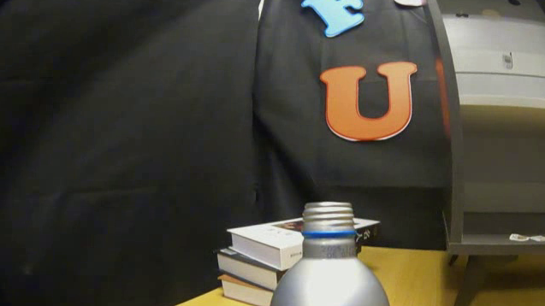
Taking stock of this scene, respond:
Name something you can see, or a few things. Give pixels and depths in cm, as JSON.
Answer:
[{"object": "grey cabinet", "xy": [538, 115], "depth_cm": 22.9}, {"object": "silver bottle", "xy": [328, 302], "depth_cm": 9.0}]

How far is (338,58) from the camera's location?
2.862 ft

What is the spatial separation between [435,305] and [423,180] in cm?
41.4

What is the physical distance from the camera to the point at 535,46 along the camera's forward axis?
380 millimetres

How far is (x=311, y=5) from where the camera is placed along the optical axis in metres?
1.002

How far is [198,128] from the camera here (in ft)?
2.754

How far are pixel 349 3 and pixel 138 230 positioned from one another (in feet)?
3.791

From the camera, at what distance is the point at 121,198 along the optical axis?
2.300 feet

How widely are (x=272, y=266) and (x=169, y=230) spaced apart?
1.621 feet

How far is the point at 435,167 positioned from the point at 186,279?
0.824 meters

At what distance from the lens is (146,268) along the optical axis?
697 mm

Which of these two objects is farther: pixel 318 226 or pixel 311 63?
pixel 311 63

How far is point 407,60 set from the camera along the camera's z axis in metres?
0.734

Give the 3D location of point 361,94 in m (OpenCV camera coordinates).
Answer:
(0.259, -0.210, 0.788)

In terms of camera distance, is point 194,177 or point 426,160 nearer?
point 426,160

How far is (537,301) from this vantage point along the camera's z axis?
0.218 metres

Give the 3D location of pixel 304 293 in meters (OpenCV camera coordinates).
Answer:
(0.010, 0.064, 0.096)
